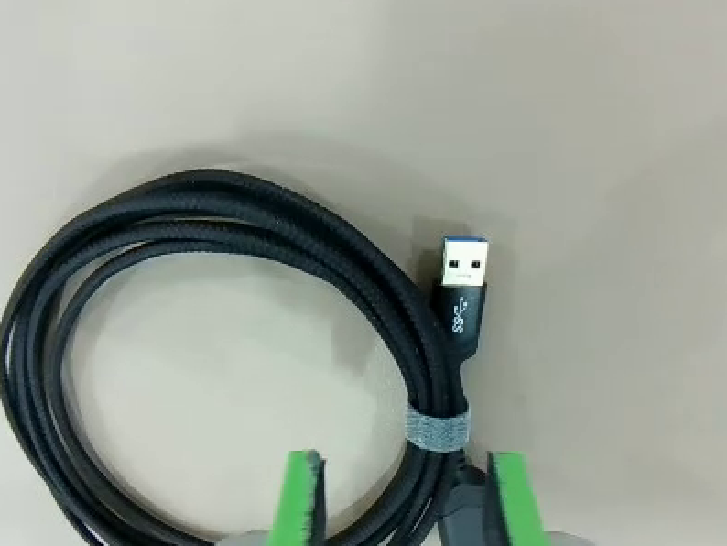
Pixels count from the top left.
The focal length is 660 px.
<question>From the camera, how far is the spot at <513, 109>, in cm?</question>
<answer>Approximately 15.9 cm.</answer>
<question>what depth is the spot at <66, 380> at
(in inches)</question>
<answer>I'd say 8.1 in.</answer>
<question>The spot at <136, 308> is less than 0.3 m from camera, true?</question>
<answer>Yes</answer>
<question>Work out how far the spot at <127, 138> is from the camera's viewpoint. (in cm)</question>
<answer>Close to 17.4 cm.</answer>
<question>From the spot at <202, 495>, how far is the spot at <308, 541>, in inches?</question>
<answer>Just about 4.2 in.</answer>
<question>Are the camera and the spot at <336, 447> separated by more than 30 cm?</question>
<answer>No</answer>
